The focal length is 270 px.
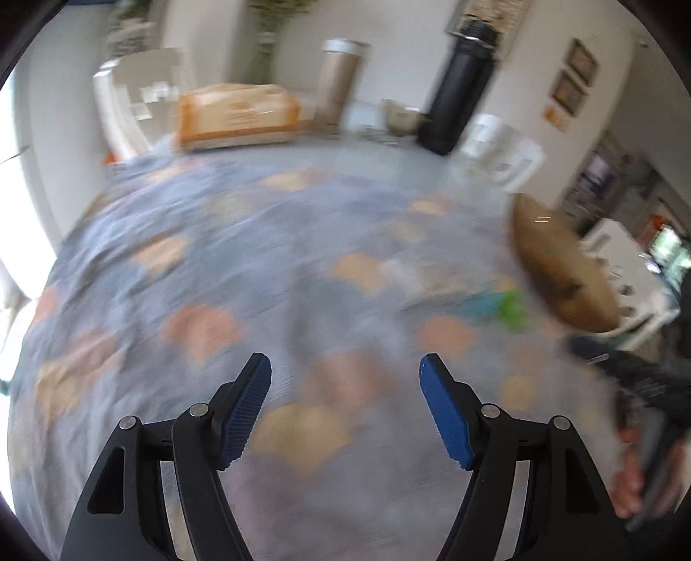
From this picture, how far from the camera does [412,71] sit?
2.385 ft

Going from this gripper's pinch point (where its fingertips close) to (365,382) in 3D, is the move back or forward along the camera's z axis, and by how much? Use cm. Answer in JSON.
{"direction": "forward", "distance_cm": 3.4}

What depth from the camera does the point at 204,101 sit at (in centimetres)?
26.7

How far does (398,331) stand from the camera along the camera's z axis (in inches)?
7.80

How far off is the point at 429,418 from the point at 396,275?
12.8 centimetres

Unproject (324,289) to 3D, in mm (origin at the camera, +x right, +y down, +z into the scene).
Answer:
(-13, 1, 204)

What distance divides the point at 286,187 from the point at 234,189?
0.059m

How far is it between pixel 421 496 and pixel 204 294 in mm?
198

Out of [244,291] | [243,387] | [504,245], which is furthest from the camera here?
[504,245]

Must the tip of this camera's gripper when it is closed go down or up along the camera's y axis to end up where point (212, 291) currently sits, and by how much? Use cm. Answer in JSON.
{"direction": "up", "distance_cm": 3.3}

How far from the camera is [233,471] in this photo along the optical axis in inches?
4.26

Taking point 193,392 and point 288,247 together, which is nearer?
point 193,392

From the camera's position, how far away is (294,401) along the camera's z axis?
0.474 feet

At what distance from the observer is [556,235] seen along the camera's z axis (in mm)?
359

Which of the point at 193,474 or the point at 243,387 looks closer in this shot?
the point at 193,474

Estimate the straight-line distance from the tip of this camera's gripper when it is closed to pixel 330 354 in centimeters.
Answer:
4.2

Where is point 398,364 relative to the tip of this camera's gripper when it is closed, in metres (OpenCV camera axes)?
(0.040, 0.019, 0.050)

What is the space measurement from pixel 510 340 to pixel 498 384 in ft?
0.197

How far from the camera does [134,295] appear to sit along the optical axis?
151 mm

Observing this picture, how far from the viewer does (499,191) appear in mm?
548

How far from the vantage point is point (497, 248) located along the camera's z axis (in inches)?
13.26

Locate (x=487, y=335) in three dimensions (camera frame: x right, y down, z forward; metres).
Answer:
(0.138, 0.045, 0.223)

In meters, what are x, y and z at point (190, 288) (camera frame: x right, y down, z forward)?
(-0.109, 0.001, 0.169)

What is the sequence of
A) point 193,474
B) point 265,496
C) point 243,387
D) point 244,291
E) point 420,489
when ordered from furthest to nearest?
point 244,291 → point 420,489 → point 265,496 → point 243,387 → point 193,474

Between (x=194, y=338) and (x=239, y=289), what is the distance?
0.049 meters

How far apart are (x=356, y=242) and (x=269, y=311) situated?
0.369 feet

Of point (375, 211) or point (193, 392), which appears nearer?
point (193, 392)
